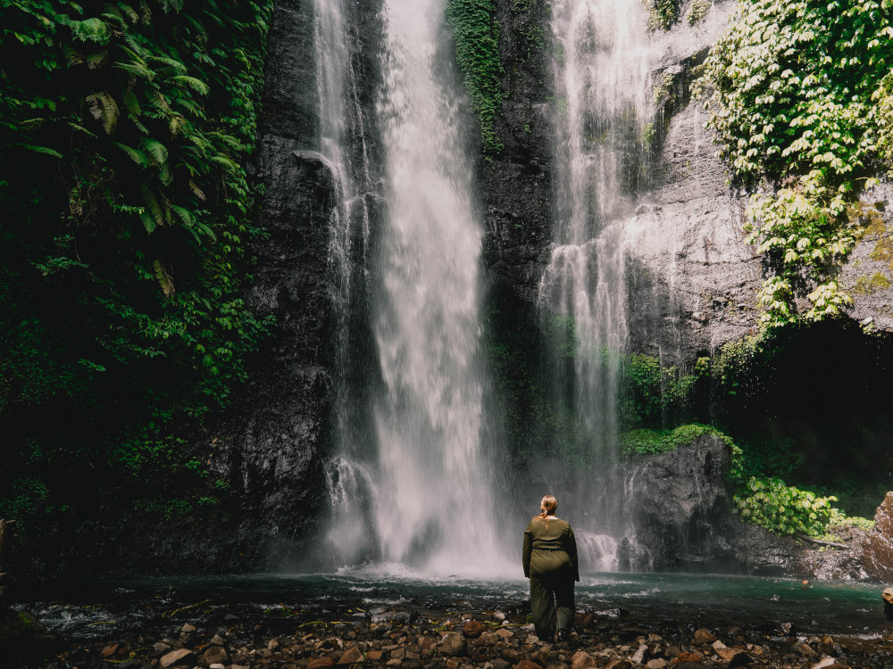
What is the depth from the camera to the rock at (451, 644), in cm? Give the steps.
Edges: (437, 644), (465, 644)
Actual span across the view ≈ 26.4 cm
Span in the image = 465 − 437 = 28 px
Focal length ≈ 490 px
Depth = focal length × actual span / span in the image = 490 × 26.4 / 28 = 462.0 cm
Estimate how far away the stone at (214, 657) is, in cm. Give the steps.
Edges: (199, 657), (227, 657)
Actual span across the view ≈ 24.7 cm
Span in the image = 227 − 199 = 28 px
Depth = focal length × actual span / span in the image = 490 × 24.7 / 28 = 432.2 cm
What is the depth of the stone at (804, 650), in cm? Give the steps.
Edges: (793, 644), (816, 656)
Actual span across the view ≈ 25.9 cm
Span in the image = √((816 − 793)² + (656 − 644)²) = 26 px
Depth = focal length × actual span / span in the image = 490 × 25.9 / 26 = 488.1 cm
